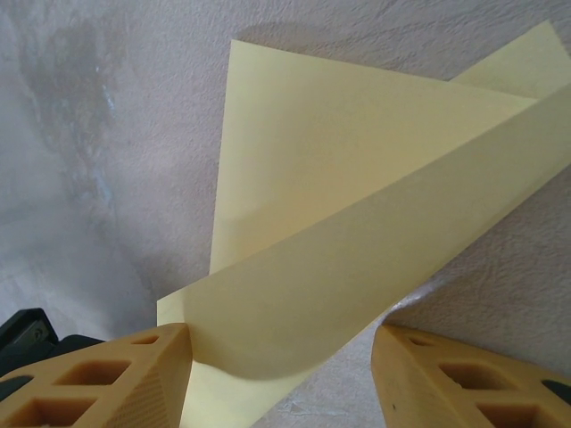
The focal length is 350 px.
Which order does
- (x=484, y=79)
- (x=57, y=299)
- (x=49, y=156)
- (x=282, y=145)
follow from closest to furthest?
1. (x=484, y=79)
2. (x=282, y=145)
3. (x=49, y=156)
4. (x=57, y=299)

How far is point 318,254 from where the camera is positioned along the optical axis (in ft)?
0.28

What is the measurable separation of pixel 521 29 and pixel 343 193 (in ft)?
0.14

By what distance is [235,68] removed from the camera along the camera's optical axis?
9.3 centimetres

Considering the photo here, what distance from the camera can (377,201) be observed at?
0.252 ft

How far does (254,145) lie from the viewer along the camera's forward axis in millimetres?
95

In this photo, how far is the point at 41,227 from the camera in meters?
0.22

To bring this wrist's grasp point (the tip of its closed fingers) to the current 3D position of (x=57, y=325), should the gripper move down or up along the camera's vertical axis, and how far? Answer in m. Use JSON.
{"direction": "down", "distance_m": 0.055}

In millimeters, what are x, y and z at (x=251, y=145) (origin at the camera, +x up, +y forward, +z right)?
(18, 96, -9)

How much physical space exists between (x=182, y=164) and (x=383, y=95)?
0.07m

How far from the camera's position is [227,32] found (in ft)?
0.30

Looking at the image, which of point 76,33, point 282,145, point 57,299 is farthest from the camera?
point 57,299

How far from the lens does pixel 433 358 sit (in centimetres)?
7.1

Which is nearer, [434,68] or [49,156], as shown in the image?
[434,68]

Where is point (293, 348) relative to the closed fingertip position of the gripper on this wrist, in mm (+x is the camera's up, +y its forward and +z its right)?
(-4, 3, 2)

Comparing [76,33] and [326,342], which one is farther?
[76,33]

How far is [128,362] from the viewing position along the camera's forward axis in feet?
0.23

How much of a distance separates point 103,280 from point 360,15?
0.594 ft

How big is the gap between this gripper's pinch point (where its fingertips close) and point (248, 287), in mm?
17

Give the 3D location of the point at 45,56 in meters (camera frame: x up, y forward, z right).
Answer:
(0.068, 0.153, -0.105)

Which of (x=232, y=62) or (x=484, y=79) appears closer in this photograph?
(x=484, y=79)

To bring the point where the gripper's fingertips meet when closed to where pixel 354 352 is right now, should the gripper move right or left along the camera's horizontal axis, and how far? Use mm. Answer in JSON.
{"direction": "right", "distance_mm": 19}

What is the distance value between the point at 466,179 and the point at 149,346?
2.91 inches

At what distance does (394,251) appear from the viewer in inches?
3.04

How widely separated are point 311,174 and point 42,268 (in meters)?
0.25

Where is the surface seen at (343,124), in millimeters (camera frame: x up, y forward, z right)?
(19, 78, 13)
